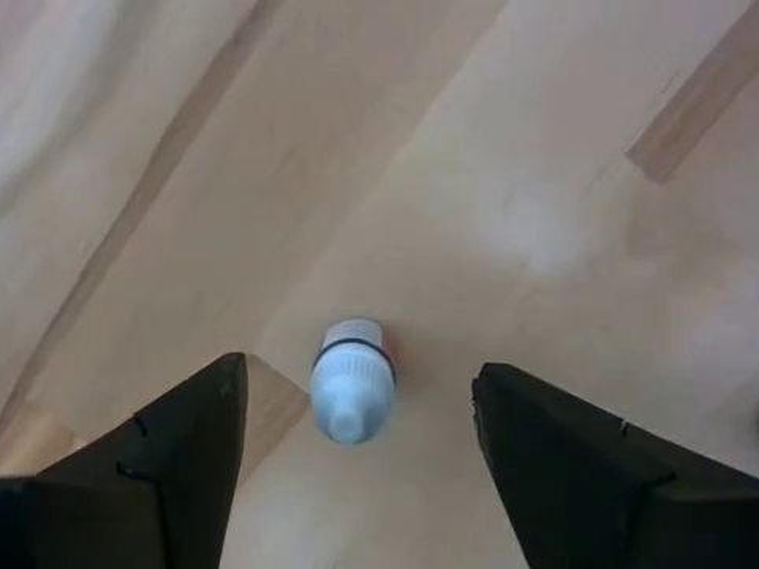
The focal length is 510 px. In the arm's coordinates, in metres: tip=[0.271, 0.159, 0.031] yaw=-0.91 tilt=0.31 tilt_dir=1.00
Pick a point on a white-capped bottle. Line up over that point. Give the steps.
White-capped bottle: pixel (351, 380)
Spot straight below the gripper: (366, 378)
Gap right in the picture ≈ -0.002 m
Gap up in the picture ≈ 0.002 m
Picture right, in the arm's axes = (cos(yaw), sin(yaw)) = (cos(-0.91), sin(-0.91)) = (0.614, -0.790)
Picture up, in the arm's axes = (-sin(yaw), cos(yaw)) = (0.790, 0.614)
Move = gap right × picture right + gap up × picture up = -0.002 × (0.614, -0.790) + 0.002 × (0.790, 0.614) = (0.000, 0.003) m
New position = tip + move = (0.271, 0.159) + (0.000, 0.003) = (0.271, 0.162) m
Distance to move = √(0.000² + 0.003²) = 0.003 m
Lined up before the move (within 0.02 m)? 0.003 < 0.02, so yes
